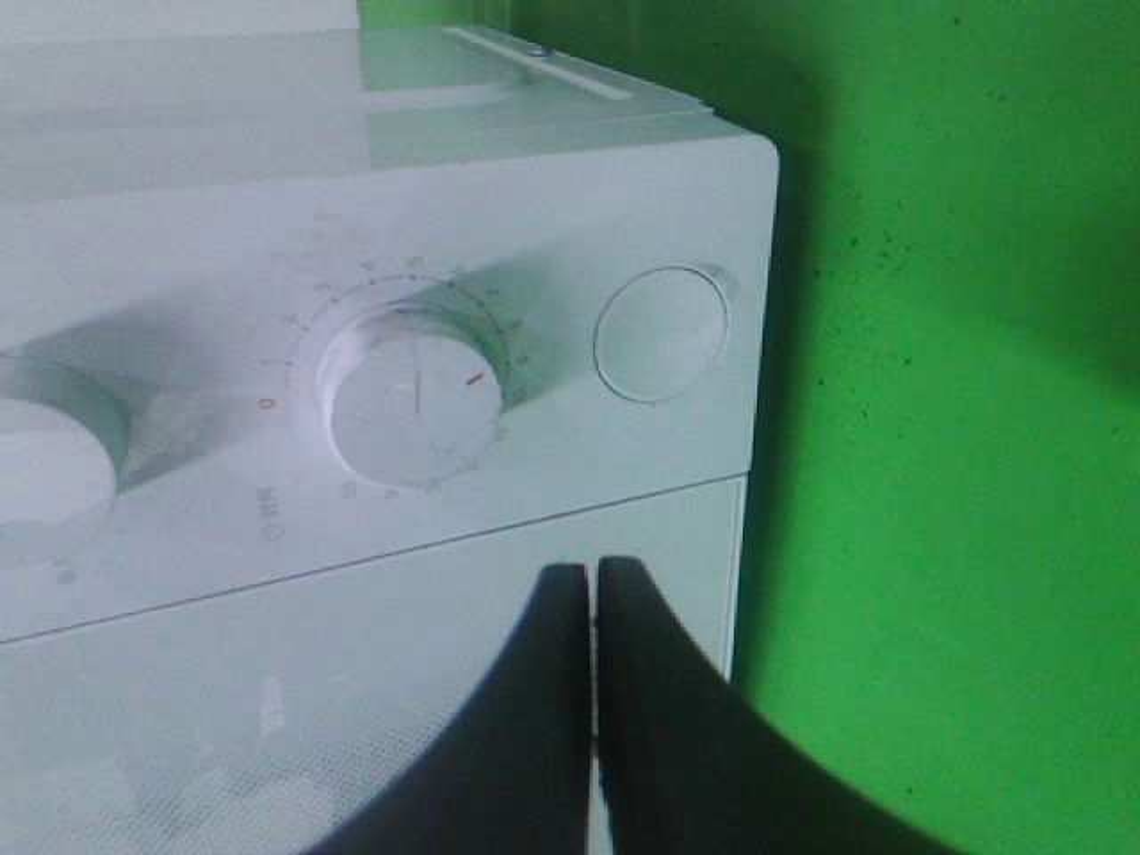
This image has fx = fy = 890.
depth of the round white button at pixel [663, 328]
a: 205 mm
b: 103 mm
a
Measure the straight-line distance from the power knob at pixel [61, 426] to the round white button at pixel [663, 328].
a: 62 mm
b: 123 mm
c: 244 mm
b
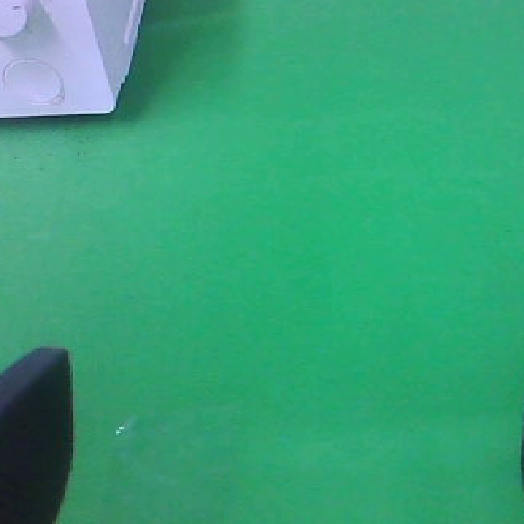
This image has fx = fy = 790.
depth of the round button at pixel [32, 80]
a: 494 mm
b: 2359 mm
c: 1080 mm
a
